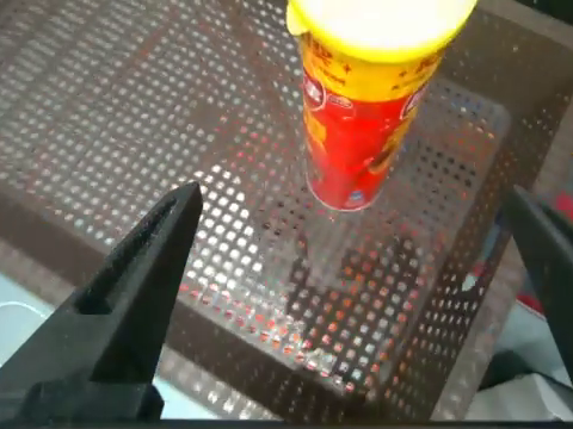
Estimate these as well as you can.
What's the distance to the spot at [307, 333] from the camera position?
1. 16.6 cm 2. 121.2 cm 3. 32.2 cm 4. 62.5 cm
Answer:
3.
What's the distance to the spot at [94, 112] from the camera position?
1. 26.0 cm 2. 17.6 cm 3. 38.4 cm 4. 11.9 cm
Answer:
3.
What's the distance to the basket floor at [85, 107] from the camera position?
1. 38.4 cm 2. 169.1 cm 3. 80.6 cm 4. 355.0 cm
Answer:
1.
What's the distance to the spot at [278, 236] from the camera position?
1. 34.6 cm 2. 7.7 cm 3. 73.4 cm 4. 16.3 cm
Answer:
1.
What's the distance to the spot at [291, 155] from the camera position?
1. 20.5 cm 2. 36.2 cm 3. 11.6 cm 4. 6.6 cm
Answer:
2.
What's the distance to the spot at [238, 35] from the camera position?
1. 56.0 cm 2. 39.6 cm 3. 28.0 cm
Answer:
2.
